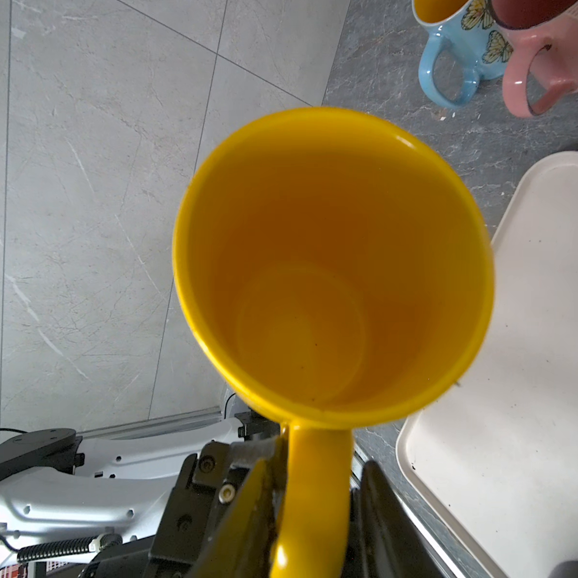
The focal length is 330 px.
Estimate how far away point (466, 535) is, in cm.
35.9
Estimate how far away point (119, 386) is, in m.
0.681
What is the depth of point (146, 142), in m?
0.540
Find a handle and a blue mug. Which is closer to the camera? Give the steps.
Handle: at (309, 548), depth ≈ 7.0 cm
Blue mug: at (458, 23), depth ≈ 28.9 cm
Depths: 7.0 < 28.9
Answer: handle
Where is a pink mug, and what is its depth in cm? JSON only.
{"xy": [561, 48], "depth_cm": 24.5}
